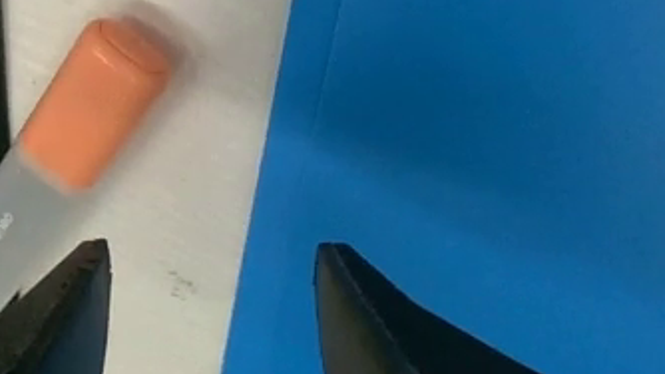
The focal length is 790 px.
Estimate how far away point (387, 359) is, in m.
0.090
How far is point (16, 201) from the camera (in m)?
0.215
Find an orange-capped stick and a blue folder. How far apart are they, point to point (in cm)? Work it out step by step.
Orange-capped stick: at (116, 68), depth ≈ 18.1 cm
Blue folder: at (562, 98), depth ≈ 16.5 cm
Difference in the image plane ≈ 9.6 cm
Depth difference = 18.1 - 16.5 = 1.6 cm
Distance = √(difference in the image plane² + depth difference²) = √(9.6² + 1.6²) = 9.7 cm
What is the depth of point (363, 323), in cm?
10.3
